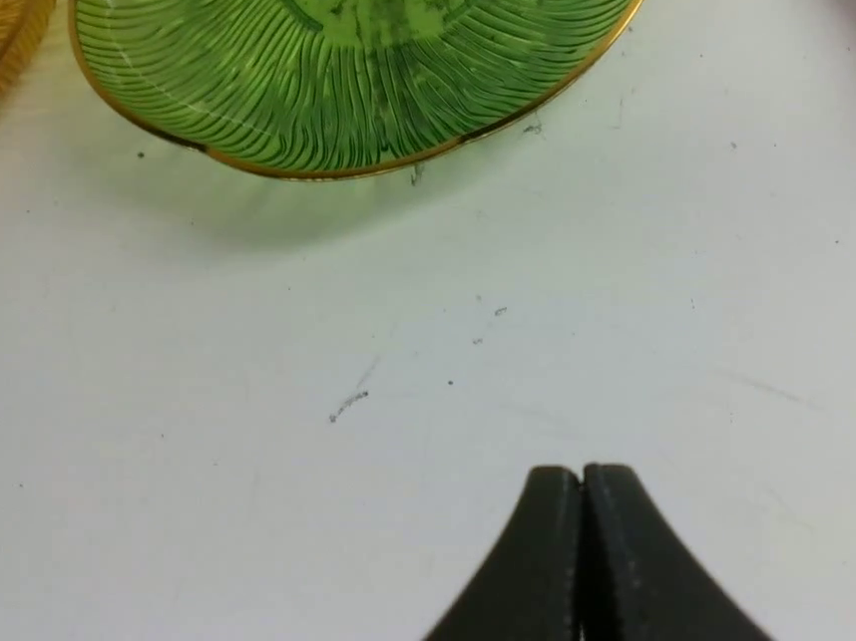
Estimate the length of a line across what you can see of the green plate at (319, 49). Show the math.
Real size ≈ 19.7 cm
Opposite edges: (76, 50), (603, 50)
Apparent size = 603 - 76 = 527 px
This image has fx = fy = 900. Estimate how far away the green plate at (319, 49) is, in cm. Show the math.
Distance = focal length · real size / apparent size = 900 · 19.7 / 527 = 33.6 cm
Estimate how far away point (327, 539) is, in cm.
31.2
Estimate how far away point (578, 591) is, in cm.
9.3
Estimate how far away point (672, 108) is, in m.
0.328
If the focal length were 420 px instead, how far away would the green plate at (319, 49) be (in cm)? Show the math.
Distance = focal length · real size / apparent size = 420 · 19.7 / 527 = 15.7 cm
